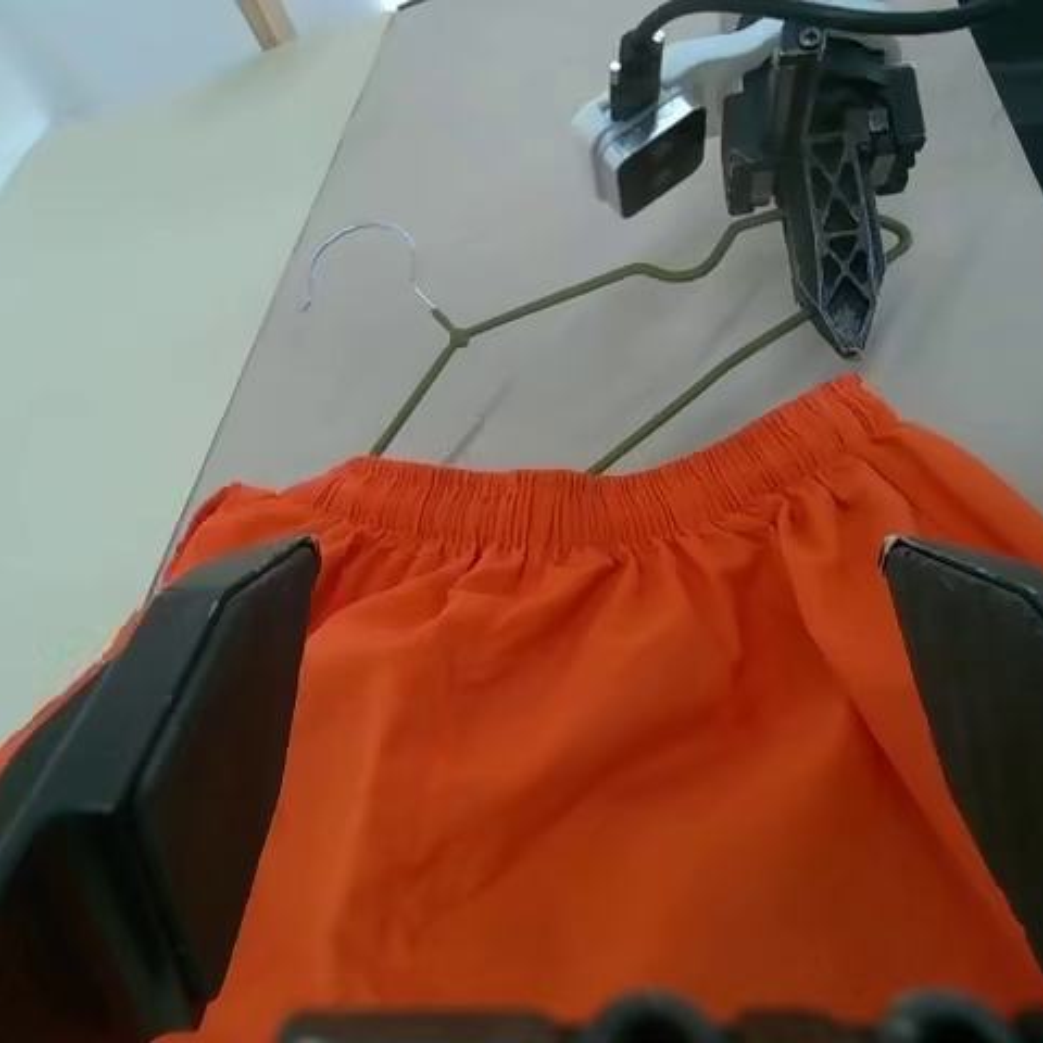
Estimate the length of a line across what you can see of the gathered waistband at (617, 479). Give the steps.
Physical span ≈ 17.6 cm
Edges: (356, 523), (868, 437)
Apparent span = √((868 - 356)² + (523 - 437)²) = 519 px
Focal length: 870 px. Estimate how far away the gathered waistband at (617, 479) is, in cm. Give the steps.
Depth = focal length × physical span / apparent span = 870 × 17.6 / 519 = 29.5 cm
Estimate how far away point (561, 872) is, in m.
0.229
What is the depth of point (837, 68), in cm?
28.1
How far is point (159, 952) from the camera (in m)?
0.066
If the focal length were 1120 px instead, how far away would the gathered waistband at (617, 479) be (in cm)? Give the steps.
Depth = focal length × physical span / apparent span = 1120 × 17.6 / 519 = 38.0 cm
